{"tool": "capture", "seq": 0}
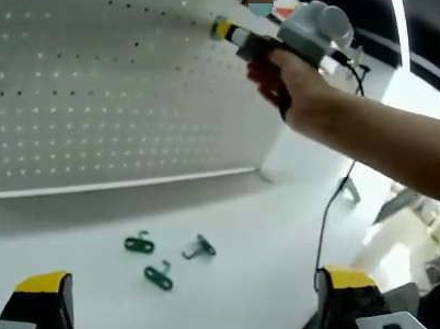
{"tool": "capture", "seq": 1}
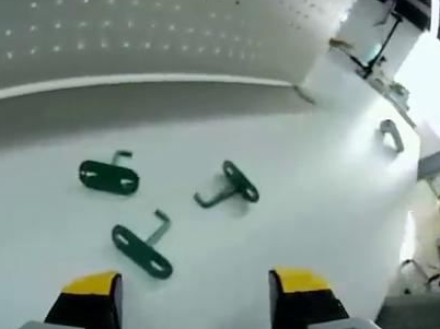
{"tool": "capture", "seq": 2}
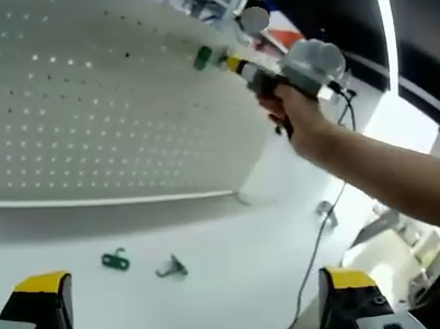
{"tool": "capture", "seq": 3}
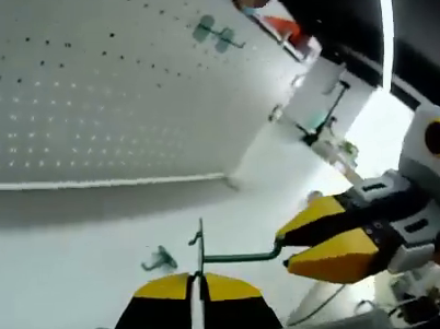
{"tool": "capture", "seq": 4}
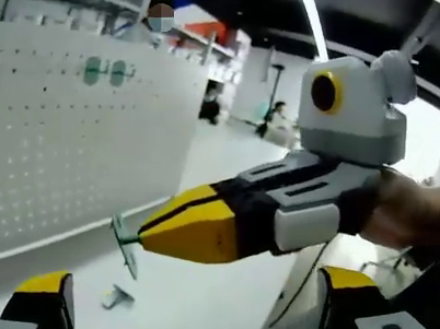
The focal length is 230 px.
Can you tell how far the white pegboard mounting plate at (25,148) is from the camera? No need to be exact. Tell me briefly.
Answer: About 249 mm.
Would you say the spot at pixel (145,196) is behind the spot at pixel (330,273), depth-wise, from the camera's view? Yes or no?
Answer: Yes
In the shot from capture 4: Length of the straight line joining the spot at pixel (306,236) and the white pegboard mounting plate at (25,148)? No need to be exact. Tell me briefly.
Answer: I get 357 mm.
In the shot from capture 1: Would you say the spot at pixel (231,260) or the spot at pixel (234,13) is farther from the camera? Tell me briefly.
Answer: the spot at pixel (234,13)
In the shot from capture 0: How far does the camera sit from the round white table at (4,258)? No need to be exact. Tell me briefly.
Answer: Maybe 186 mm.
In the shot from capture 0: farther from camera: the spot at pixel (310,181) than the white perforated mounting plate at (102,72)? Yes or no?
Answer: Yes
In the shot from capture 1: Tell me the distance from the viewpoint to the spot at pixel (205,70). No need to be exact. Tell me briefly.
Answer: Estimated at 316 mm.
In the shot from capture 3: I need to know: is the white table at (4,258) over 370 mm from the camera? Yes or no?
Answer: No
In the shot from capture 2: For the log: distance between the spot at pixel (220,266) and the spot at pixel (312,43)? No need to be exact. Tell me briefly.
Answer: About 400 mm.
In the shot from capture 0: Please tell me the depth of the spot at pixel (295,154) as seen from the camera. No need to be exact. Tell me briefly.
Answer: I'd estimate 946 mm.
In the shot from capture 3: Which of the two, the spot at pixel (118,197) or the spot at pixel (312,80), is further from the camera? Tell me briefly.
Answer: It would be the spot at pixel (312,80).
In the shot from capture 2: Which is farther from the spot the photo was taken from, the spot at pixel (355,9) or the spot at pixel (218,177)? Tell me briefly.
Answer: The spot at pixel (355,9), I'd say.
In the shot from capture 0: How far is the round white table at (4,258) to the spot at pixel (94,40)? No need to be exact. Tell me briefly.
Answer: Approximately 317 mm.
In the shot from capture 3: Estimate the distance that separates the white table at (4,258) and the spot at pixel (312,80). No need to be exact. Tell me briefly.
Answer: Just about 5500 mm.
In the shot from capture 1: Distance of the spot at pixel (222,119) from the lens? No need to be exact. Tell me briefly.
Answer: Approximately 274 mm.
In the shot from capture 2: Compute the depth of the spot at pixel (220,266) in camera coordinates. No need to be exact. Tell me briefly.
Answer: It's 416 mm away.
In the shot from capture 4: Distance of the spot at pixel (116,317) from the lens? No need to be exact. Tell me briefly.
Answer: Depth: 263 mm.
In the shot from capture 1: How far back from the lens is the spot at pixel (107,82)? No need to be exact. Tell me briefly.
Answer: I'd say 237 mm.
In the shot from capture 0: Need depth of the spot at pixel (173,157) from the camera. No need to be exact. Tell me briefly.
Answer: Roughly 452 mm from the viewpoint.
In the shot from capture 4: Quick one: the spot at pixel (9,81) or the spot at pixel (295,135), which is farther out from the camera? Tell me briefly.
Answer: It would be the spot at pixel (295,135).
